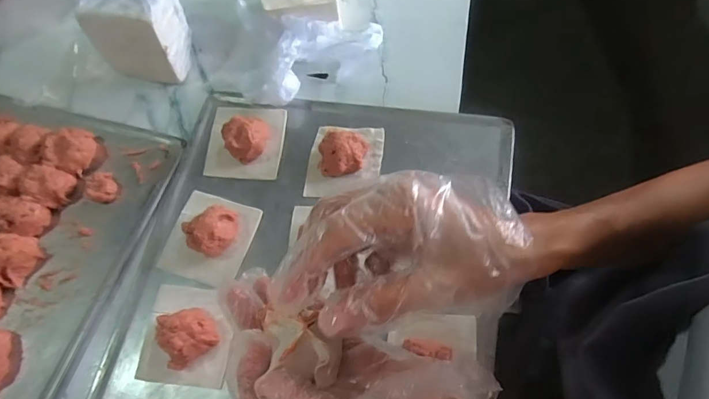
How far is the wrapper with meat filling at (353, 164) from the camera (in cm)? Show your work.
Opposite edges: (308, 161), (381, 161)
Real size ≈ 7.2 cm
Size in the image = 381 - 308 = 73 px
Focal length ≈ 430 px
Depth = focal length * real size / size in the image = 430 * 7.2 / 73 = 42.4 cm
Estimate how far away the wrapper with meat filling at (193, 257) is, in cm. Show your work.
Opposite edges: (228, 199), (193, 281)
Real size ≈ 8.3 cm
Size in the image = sqrt((228 - 193)^2 + (281 - 199)^2) = 89 px
Depth = focal length * real size / size in the image = 430 * 8.3 / 89 = 40.1 cm
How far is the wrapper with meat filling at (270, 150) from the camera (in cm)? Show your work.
Opposite edges: (207, 144), (283, 143)
Real size ≈ 7.7 cm
Size in the image = sqrt((283 - 207)^2 + (144 - 143)^2) = 76 px
Depth = focal length * real size / size in the image = 430 * 7.7 / 76 = 43.6 cm
